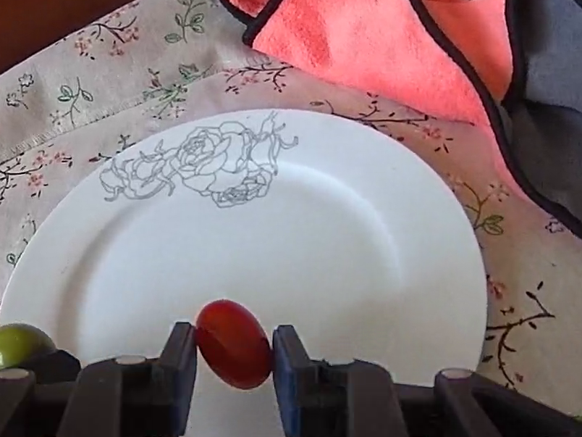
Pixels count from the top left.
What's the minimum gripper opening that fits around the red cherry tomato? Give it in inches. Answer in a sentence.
A gripper closing on the red cherry tomato needs an opening of about 0.7 in.

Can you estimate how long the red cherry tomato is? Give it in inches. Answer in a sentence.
A ruler laid along the red cherry tomato would read about 1.0 in.

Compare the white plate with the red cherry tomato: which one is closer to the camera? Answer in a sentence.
Of the white plate and the red cherry tomato, the camera is closer to the red cherry tomato.

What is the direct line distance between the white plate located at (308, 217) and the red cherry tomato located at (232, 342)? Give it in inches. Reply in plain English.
Straight-line distance, the white plate located at (308, 217) to the red cherry tomato located at (232, 342): 4.2 in.

